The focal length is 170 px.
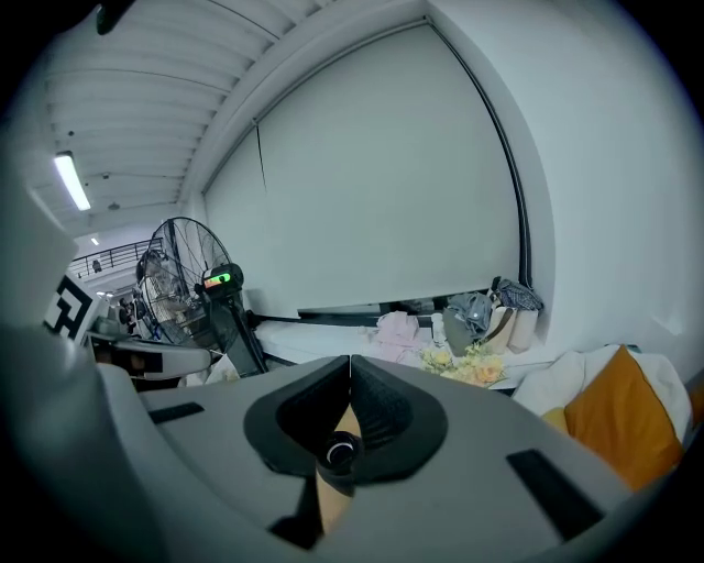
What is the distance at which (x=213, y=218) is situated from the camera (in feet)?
6.115

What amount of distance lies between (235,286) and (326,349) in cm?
75.6

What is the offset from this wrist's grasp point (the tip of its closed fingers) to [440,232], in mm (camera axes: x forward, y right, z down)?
(691, 462, -305)

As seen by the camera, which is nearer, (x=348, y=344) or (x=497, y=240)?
(x=497, y=240)

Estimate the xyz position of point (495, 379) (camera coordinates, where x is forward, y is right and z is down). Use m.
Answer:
(0.224, 0.262, 0.184)

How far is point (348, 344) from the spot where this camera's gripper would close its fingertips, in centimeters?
108.3

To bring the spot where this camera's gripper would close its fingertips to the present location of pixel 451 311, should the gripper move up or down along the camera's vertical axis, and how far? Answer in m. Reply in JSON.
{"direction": "down", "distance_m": 0.112}

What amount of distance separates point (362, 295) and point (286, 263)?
728 millimetres

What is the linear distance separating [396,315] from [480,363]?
782 millimetres

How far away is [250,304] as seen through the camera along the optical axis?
191.0cm

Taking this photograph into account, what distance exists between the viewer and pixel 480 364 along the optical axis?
26.6 centimetres

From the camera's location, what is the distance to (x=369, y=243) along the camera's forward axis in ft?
3.244

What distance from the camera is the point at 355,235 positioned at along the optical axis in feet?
3.320

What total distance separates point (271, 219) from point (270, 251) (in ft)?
0.956

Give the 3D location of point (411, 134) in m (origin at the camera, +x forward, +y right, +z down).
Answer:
(0.692, 0.310, -0.779)

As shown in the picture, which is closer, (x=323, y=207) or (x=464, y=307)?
(x=464, y=307)

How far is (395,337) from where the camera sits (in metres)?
0.961

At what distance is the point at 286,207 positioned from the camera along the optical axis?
1195mm

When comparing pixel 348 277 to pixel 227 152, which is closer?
pixel 348 277

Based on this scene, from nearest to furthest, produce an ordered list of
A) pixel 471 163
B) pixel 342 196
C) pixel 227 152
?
pixel 471 163, pixel 342 196, pixel 227 152

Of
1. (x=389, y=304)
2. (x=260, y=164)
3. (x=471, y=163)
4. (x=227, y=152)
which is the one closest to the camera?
(x=471, y=163)

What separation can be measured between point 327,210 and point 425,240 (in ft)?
2.119

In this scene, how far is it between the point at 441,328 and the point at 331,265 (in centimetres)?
80.0

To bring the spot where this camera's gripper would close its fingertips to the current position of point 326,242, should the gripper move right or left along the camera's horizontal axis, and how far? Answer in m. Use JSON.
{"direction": "left", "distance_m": 0.183}

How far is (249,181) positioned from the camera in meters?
1.328

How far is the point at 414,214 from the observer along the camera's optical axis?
0.830m

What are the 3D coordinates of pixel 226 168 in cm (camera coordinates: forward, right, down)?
(147.1, -152.3, -133.6)
